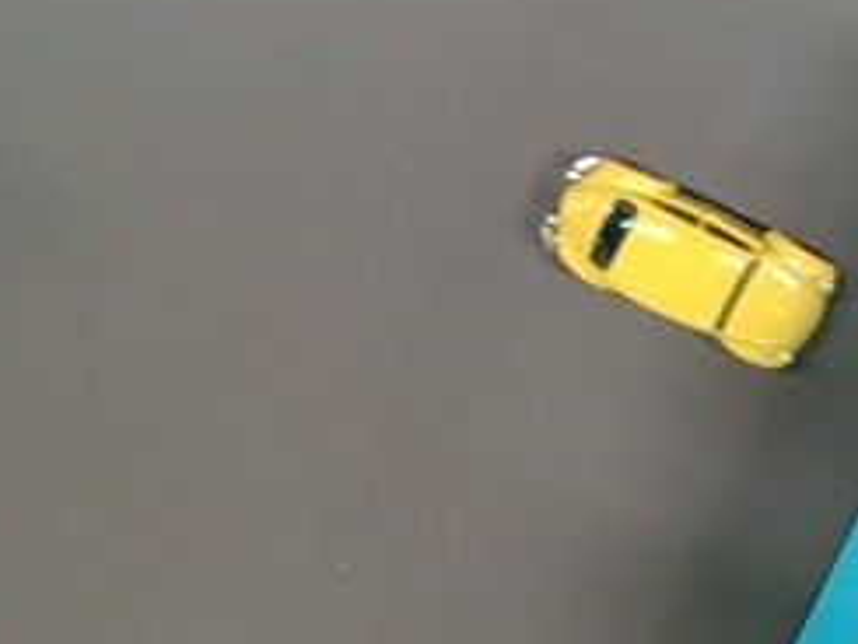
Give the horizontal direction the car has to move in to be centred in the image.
Left.
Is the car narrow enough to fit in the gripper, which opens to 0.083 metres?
Yes.
